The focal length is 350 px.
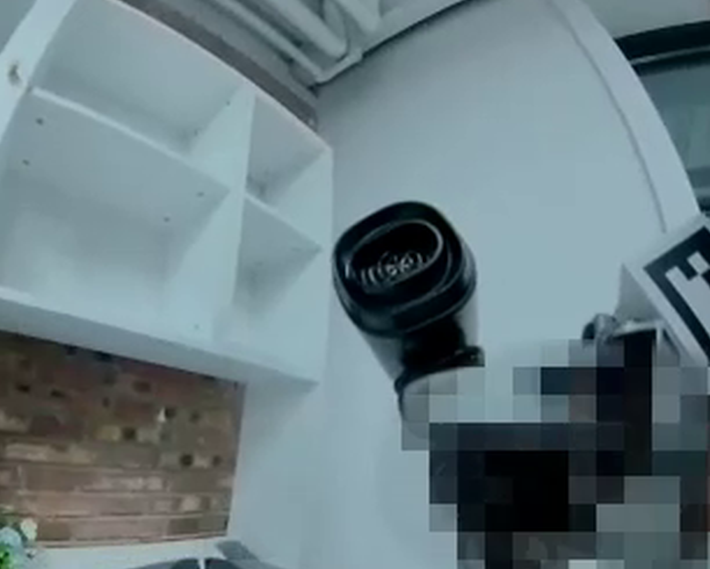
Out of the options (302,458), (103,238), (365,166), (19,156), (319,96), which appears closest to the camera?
(19,156)

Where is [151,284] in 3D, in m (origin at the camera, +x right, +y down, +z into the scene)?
(-0.437, -0.020, 0.698)

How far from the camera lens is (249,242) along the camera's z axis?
0.844 meters

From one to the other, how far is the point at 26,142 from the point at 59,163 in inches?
2.95

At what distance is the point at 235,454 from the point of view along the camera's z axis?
0.876 m

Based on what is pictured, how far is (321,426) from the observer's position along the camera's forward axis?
735mm

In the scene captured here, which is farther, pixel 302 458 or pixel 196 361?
pixel 302 458

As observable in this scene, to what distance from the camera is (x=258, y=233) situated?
811mm

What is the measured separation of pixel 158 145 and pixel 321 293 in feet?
1.562

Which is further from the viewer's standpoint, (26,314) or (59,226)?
(59,226)

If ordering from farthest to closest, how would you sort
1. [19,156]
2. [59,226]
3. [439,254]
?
1. [59,226]
2. [19,156]
3. [439,254]

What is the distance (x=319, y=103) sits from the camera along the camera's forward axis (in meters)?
1.712

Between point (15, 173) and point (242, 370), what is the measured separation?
62.2cm

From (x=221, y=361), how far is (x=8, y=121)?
52.2 cm

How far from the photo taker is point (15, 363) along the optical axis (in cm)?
44.8

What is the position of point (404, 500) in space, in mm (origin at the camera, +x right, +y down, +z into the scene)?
(137, 443, 694)

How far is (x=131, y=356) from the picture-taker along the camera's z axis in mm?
627

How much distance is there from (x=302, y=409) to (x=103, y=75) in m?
0.919

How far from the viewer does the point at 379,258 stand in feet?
0.658

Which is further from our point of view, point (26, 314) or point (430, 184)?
point (430, 184)

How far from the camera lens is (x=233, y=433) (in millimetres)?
885

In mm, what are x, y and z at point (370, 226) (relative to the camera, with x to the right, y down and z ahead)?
(8, -31, 202)

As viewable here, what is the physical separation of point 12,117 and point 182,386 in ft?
2.256
